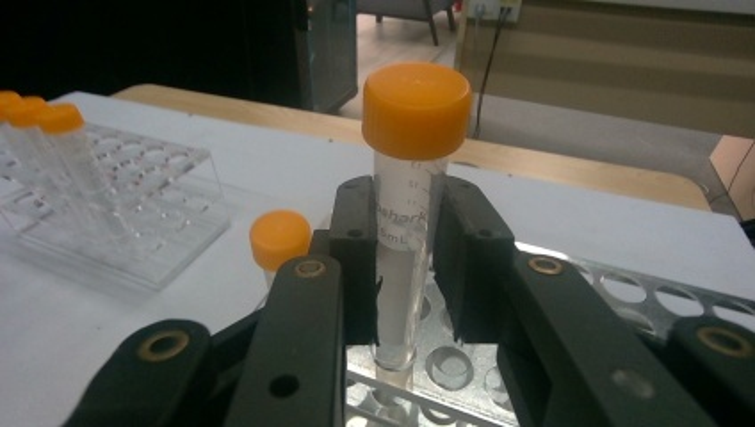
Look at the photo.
Question: Edge to edge, how wide is the orange cap at pixel (417, 93)? (in cm) Number only.
Answer: 1.8

Question: How far is the orange cap at pixel (417, 93) from where the picture was taken? (in cm) Number only.
Answer: 6.4

